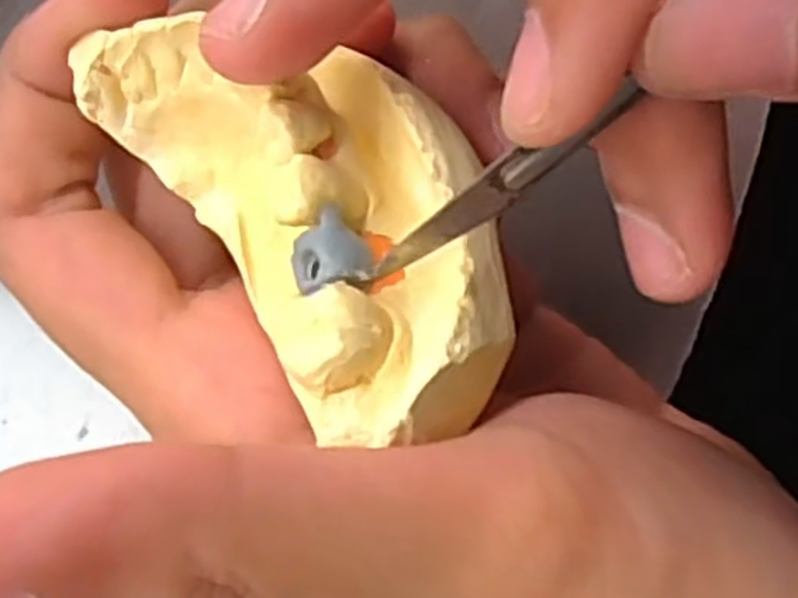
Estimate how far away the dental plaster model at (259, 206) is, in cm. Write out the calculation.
Edges: (175, 14), (473, 428)
Actual size ≈ 5.9 cm
Size in pixels = √((473 − 175)² + (428 − 14)²) = 510 px
Focal length ≈ 930 px
Depth = focal length × actual size / size in pixels = 930 × 5.9 / 510 = 10.8 cm
